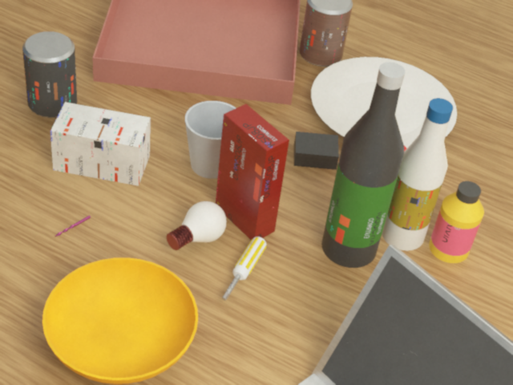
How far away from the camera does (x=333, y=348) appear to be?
110.5cm

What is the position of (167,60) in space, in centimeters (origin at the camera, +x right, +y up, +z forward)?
(-14.6, 21.5, 154.6)

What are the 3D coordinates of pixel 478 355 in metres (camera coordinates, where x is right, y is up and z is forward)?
(0.233, -0.171, 0.993)

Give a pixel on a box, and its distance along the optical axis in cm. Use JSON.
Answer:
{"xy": [100, 143], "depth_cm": 129.3}

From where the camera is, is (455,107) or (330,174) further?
(455,107)

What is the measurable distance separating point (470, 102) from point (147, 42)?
543mm

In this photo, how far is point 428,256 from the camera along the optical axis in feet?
4.244

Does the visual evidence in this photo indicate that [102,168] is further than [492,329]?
Yes

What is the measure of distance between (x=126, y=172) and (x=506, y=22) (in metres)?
0.811

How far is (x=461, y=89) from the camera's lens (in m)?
1.572

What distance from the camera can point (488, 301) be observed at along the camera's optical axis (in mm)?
1246

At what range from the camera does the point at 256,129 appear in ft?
3.899

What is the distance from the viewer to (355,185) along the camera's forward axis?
1165mm

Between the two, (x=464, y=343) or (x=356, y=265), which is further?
(x=356, y=265)

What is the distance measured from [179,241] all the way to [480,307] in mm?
402

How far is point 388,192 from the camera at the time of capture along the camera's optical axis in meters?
1.179

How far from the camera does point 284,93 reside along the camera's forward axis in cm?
148.4

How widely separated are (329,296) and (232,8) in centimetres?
65.5
